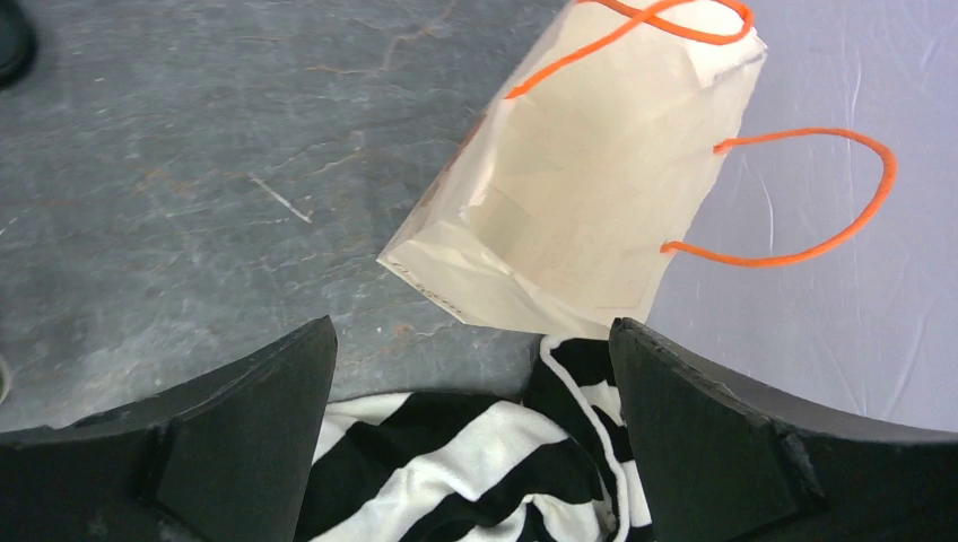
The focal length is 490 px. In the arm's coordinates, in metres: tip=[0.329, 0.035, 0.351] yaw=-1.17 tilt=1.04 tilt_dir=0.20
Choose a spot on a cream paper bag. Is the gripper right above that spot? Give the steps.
Cream paper bag: pixel (573, 183)
Going straight down, the gripper lands at: (361, 328)
Error right in the picture: about 0.078 m
Error up in the picture: about 0.074 m
Picture right, in the arm's axes = (cos(yaw), sin(yaw)) = (cos(-1.17), sin(-1.17)) = (0.390, -0.921)
Picture up, in the arm's axes = (-sin(yaw), cos(yaw)) = (0.921, 0.390)
Move = error right * picture right + error up * picture up = 0.078 * (0.390, -0.921) + 0.074 * (0.921, 0.390) = (0.099, -0.043) m
Target = tip + move = (0.329, 0.035) + (0.099, -0.043) = (0.428, -0.008) m
Distance to move = sqrt(0.099^2 + (-0.043)^2) = 0.108 m
Lined up (within 0.02 m)? 0.108 >= 0.02, so no
